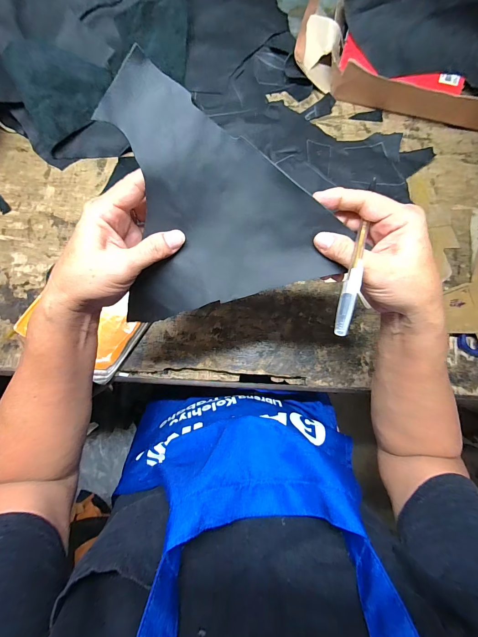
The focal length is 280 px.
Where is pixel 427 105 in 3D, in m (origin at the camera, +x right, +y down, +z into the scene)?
(0.308, -0.348, 0.462)

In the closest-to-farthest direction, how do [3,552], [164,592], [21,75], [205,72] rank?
[164,592] → [3,552] → [21,75] → [205,72]

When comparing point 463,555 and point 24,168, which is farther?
point 24,168

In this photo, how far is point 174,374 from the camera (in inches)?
15.90

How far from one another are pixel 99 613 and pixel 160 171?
29.3 cm

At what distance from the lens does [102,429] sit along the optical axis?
99.1 centimetres

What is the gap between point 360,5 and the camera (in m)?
0.435

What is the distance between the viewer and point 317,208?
0.228 m

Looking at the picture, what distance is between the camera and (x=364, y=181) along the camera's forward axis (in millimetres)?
447

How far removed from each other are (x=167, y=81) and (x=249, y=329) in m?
0.286

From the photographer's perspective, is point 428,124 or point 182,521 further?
point 428,124

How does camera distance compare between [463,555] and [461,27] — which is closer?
[463,555]

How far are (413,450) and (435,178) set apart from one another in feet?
1.405

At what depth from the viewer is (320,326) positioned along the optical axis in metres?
0.414

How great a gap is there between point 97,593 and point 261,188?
0.306 meters

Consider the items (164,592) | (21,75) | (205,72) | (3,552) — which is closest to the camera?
(164,592)

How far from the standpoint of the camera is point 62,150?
0.431 metres

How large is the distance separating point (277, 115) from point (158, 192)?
0.353 metres

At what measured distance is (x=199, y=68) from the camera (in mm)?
466

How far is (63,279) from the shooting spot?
0.672ft

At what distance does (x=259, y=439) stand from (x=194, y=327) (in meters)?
0.189

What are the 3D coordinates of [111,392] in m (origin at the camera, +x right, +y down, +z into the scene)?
(-0.462, 0.269, 1.024)

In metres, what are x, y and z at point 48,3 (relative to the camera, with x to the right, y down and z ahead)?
(-0.259, -0.429, 0.386)
